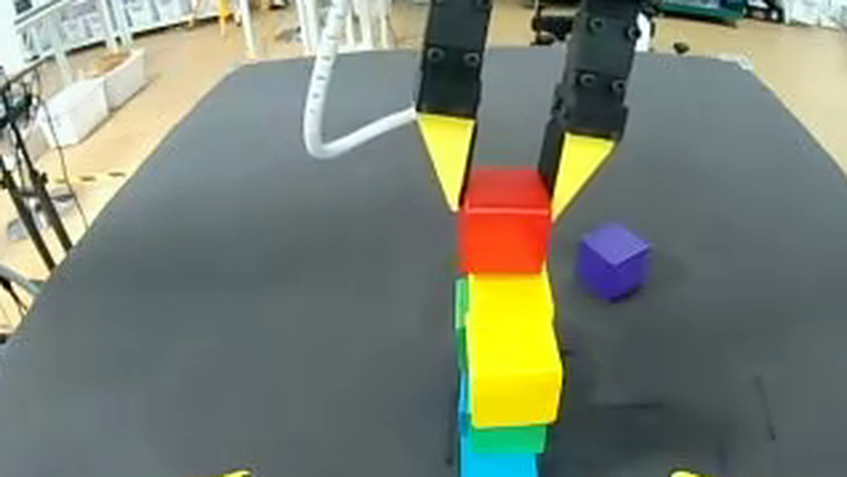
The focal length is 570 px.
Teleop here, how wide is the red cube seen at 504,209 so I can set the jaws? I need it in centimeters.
Around 3.2 cm across.
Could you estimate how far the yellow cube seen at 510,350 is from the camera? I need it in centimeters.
Its depth is about 18.6 cm.
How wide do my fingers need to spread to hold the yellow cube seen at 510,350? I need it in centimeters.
Looks like 2.9 cm.
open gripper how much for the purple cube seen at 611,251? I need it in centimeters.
Around 4.1 cm, I'd say.
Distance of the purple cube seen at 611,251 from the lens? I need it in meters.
It's about 0.321 m away.
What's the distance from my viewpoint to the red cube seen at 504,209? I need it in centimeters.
Somewhere near 19.7 cm.
